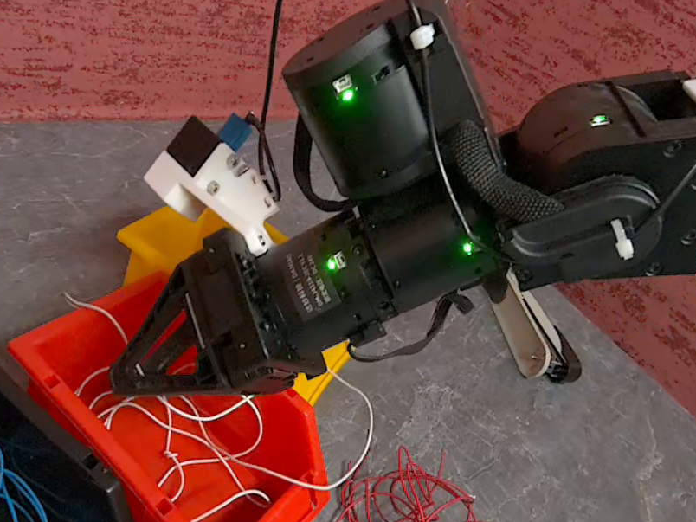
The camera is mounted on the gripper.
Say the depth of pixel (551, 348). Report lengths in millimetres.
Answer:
652 millimetres
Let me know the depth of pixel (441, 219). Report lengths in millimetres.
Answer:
265 millimetres
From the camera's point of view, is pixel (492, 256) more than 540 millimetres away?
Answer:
no
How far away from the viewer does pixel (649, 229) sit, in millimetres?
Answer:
240 millimetres
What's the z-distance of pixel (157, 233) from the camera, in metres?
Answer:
0.432 metres
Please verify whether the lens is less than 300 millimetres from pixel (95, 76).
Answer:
no
